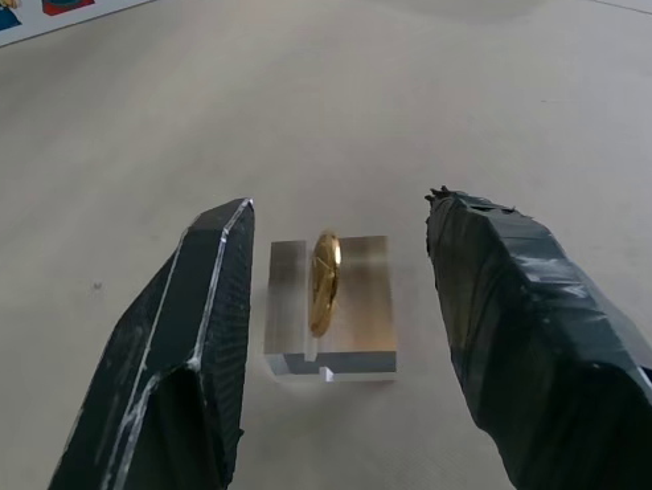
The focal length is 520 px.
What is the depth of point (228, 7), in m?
0.23
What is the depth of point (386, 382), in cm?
12.1
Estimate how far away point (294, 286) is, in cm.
12.3
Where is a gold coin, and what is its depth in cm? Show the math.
Location: (328, 250)
Endpoints: (323, 334), (328, 231)
Apparent span = sqrt((328 - 323)^2 + (334 - 231)^2) = 103 px
Real span ≈ 2.4 cm
Depth = focal length * real span / apparent span = 520 * 2.4 / 103 = 12.1 cm
